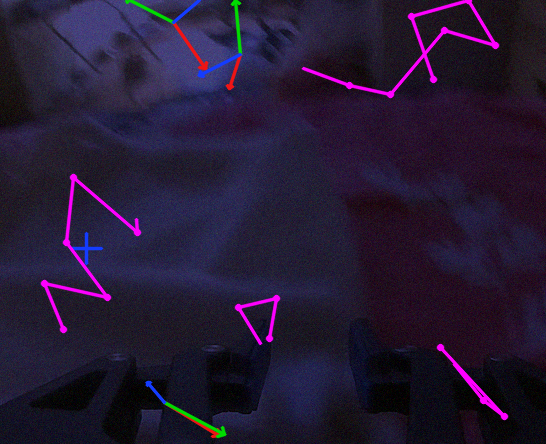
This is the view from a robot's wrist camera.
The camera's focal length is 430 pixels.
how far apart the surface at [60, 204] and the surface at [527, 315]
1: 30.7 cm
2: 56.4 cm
1
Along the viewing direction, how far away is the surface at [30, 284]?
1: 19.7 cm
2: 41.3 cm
1
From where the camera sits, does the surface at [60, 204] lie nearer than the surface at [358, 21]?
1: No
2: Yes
2
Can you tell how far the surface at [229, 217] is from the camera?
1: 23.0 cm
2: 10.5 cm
1
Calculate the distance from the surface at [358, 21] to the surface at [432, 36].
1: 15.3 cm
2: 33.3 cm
2
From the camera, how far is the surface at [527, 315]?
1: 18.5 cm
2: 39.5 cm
1
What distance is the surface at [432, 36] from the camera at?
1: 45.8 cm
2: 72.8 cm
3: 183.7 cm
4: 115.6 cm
4
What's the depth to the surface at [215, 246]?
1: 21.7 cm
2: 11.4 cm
1
